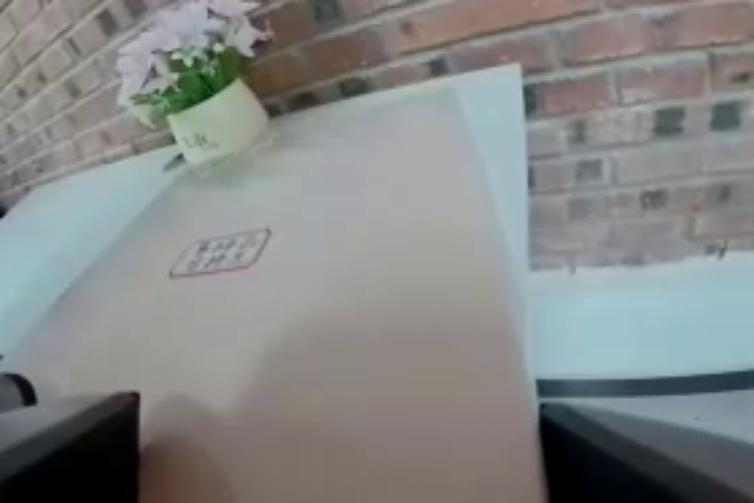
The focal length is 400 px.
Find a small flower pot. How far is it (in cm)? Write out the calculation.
Location: (224, 125)
Opposite edges: (178, 146), (260, 105)
Span in pixels = √((260 - 178)² + (146 - 105)²) = 92 px
True span ≈ 11.8 cm
Depth = focal length · true span / span in pixels = 400 · 11.8 / 92 = 51.3 cm
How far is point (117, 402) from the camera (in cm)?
7.5
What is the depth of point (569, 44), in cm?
39.0
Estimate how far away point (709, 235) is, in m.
0.466
